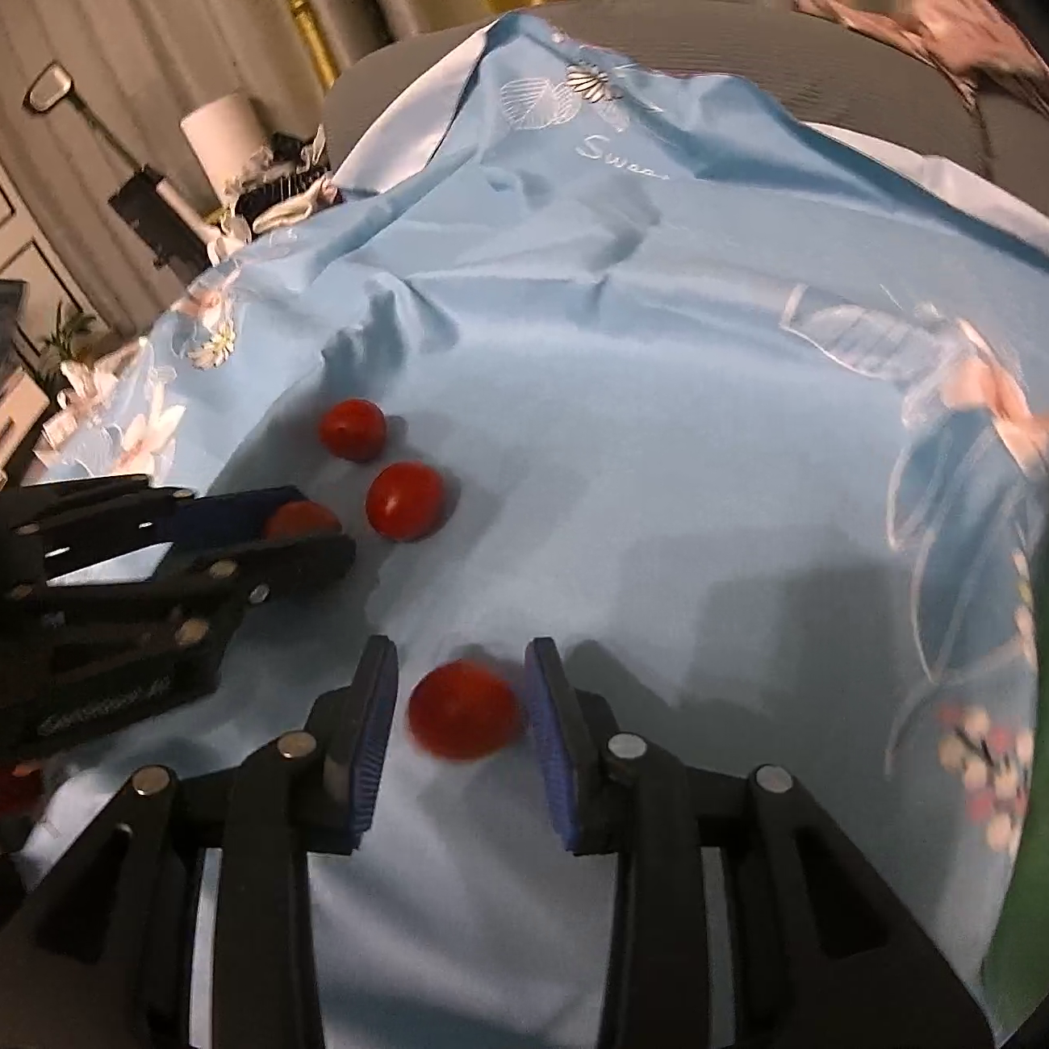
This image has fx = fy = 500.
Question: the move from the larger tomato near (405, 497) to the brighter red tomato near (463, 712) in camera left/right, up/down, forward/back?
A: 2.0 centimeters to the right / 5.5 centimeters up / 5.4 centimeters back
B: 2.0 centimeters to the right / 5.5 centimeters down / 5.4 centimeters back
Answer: B

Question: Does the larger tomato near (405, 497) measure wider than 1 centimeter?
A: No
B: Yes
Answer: B

